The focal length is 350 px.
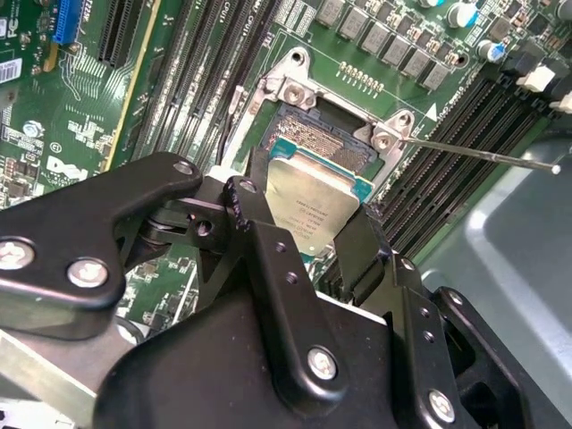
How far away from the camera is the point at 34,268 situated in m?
0.055

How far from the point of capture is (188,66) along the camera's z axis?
14.7 centimetres

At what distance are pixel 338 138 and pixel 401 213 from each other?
55 mm

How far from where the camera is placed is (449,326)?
0.107m

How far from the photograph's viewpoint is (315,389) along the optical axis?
0.056 metres

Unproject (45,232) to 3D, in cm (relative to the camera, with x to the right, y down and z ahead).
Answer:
(-4.2, 0.4, 6.2)

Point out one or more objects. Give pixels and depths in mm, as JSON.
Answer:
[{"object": "cpu", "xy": [308, 201], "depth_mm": 147}, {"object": "thin locking lever", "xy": [483, 155], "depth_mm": 118}]

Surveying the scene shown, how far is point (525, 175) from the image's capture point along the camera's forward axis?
173mm

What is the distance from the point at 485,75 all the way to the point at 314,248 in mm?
104

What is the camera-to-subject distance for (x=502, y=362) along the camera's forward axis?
9.2cm

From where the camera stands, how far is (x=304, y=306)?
71 mm

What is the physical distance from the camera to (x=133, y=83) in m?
0.121

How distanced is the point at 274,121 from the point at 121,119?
0.064m

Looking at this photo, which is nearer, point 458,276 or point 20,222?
point 20,222

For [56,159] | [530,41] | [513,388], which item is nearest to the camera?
[513,388]

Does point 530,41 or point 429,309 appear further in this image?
point 530,41

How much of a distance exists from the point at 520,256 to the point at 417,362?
0.115 meters

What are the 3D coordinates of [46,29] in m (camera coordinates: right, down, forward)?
(-0.085, -0.066, 0.125)
